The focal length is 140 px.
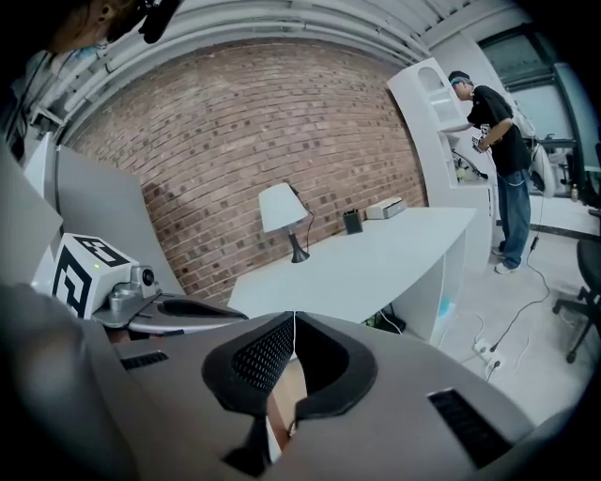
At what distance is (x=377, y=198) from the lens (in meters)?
0.96

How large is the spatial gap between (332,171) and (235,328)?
0.94 meters

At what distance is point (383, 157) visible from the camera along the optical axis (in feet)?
3.06

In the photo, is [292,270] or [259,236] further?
[259,236]

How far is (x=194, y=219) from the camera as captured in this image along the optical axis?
655mm

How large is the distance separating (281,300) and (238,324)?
37.7 cm

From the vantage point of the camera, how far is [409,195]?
3.497 ft

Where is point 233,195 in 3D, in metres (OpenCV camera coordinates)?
(-0.349, -0.237, 0.697)

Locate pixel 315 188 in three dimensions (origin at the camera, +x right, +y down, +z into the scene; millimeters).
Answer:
(93, -311, 816)

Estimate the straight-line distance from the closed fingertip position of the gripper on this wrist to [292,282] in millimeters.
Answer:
427

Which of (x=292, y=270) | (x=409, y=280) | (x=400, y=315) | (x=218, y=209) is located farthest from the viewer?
(x=400, y=315)

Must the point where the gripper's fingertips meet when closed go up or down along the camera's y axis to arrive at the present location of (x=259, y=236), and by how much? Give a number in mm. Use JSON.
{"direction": "up", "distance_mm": 77}

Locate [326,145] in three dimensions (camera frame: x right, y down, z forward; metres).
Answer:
(0.171, -0.604, 0.796)

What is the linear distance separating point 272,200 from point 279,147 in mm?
406

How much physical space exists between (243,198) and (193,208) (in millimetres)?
275

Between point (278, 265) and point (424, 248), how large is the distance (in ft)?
2.10

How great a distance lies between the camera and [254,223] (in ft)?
2.46

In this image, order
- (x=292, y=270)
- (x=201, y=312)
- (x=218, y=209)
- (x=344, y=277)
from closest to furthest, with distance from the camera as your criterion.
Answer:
(x=201, y=312)
(x=344, y=277)
(x=292, y=270)
(x=218, y=209)

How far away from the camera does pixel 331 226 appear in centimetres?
87.9

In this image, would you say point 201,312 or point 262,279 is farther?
point 262,279

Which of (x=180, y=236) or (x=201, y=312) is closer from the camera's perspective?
(x=201, y=312)

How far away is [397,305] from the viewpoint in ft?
2.60

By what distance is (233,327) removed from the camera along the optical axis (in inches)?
3.04

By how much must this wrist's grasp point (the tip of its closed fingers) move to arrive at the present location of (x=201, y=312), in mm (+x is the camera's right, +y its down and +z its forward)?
(-109, 32, 33)

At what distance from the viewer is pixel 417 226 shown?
1.780 feet

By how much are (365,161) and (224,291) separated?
49.80 inches

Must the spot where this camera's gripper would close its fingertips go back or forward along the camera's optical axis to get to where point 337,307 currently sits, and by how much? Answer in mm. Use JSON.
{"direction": "forward", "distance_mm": 217}
